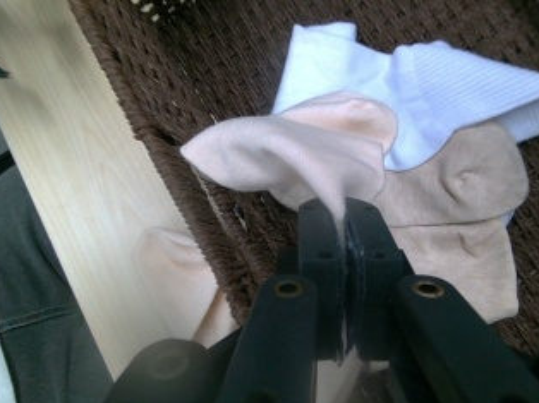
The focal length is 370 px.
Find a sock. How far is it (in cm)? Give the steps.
Pixel: (447, 90)
Edge pixels: (414, 166), (444, 43)
Size in the image = sqrt((444 - 414)^2 + (166 - 43)^2) = 127 px
Physical size: about 8.4 cm
Distance = focal length * physical size / size in the image = 370 * 8.4 / 127 = 24.5 cm
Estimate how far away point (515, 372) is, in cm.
5.1
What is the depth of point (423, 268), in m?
0.229
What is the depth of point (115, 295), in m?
0.291
